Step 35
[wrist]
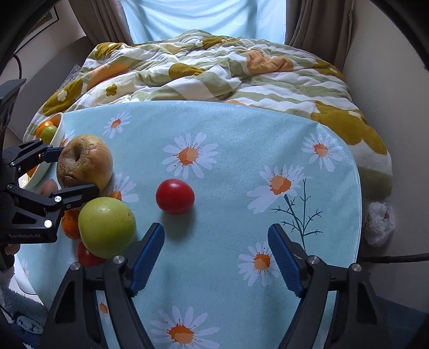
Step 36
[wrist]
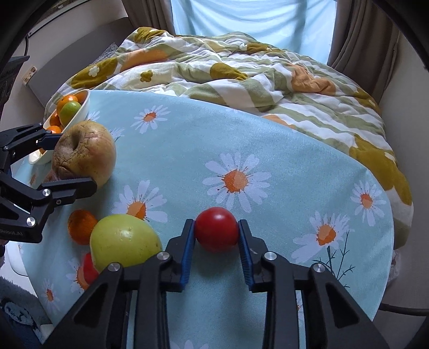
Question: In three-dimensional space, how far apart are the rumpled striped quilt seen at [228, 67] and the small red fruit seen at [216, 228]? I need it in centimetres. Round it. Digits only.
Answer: 60

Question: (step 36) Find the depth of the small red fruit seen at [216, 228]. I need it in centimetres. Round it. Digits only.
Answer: 11

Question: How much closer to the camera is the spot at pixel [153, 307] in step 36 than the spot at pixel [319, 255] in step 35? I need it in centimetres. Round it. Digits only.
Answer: 7

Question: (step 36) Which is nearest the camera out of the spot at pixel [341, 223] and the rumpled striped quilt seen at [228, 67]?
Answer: spot at pixel [341, 223]

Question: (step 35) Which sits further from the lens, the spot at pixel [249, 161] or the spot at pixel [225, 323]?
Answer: spot at pixel [249, 161]

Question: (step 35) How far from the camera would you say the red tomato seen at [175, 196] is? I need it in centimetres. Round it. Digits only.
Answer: 13

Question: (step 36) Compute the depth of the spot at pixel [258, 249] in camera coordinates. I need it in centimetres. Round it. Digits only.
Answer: 9

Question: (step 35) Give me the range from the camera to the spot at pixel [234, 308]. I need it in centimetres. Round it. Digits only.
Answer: 11

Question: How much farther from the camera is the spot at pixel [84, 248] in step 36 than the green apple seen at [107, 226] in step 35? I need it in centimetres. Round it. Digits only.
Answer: 2

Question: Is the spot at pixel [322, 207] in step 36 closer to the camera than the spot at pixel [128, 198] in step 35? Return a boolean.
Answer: True

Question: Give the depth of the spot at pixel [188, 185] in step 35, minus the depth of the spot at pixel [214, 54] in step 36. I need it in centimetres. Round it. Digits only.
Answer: -45

